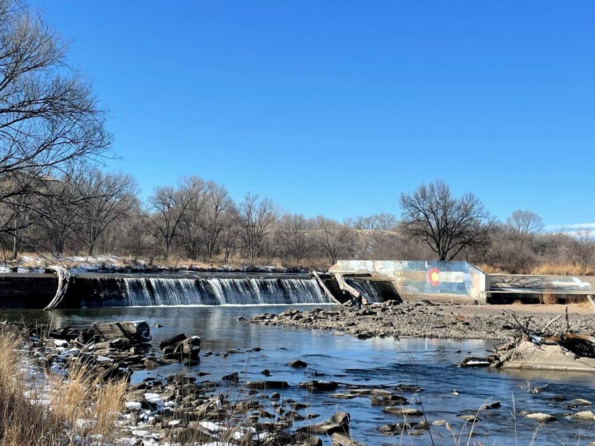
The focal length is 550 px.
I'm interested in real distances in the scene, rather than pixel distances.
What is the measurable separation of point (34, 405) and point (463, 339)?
48.7 feet

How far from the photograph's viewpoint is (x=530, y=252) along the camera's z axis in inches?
2350

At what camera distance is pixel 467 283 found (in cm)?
3003

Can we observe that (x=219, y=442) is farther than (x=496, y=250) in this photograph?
No

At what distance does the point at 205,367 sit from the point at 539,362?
7.41m

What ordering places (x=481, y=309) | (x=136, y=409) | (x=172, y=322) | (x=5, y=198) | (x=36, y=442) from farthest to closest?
(x=481, y=309), (x=172, y=322), (x=5, y=198), (x=136, y=409), (x=36, y=442)

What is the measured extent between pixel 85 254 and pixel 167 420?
149 ft

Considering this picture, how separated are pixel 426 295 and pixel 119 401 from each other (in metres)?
26.8

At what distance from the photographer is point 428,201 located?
5215cm

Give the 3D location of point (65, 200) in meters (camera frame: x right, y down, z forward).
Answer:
(-5.01, -0.48, 11.76)

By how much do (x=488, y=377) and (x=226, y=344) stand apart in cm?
712

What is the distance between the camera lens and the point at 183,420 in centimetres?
592

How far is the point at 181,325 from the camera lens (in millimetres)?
19450

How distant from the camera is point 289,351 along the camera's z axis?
565 inches

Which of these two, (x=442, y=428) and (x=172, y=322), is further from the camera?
(x=172, y=322)

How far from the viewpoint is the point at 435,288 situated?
3092 cm

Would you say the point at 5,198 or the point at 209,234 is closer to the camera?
the point at 5,198

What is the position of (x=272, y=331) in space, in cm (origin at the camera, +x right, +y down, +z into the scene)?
(-86, 372, 1869)

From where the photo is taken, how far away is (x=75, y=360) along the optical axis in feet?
24.9

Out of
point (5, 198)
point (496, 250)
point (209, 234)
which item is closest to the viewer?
point (5, 198)

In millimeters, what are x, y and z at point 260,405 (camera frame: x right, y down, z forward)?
(-525, 2608, 7800)

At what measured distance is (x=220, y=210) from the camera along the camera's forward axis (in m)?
75.8

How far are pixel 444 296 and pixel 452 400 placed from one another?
21.6 meters
